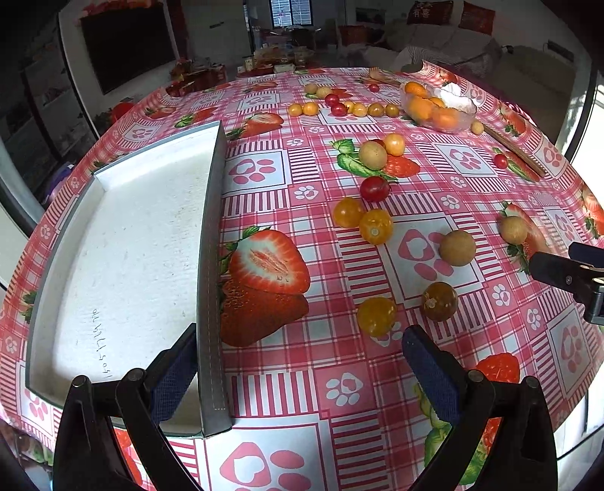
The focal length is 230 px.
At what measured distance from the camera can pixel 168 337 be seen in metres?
0.123

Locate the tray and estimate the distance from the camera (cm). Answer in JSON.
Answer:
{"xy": [125, 242], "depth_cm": 17.0}

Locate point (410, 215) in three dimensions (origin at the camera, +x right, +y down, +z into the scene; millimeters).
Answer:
(84, -34, 168)

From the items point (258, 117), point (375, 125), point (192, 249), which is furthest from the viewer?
point (258, 117)

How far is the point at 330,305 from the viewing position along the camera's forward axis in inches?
5.25

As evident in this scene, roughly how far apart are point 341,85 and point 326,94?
0.405 ft

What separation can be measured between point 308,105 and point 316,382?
1.050 feet

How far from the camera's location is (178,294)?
139mm

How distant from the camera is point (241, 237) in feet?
0.548

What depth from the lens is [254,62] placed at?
134.0cm

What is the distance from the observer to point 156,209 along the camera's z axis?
7.52 inches

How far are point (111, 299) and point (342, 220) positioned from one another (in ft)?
0.625

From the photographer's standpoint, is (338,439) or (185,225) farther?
(185,225)

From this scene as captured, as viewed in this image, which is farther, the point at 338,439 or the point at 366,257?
the point at 366,257

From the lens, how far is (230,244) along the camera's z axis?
164 mm

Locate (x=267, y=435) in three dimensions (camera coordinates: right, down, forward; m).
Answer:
(-0.019, 0.091, 0.093)

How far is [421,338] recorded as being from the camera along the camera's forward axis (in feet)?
0.290

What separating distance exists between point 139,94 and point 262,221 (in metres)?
3.002
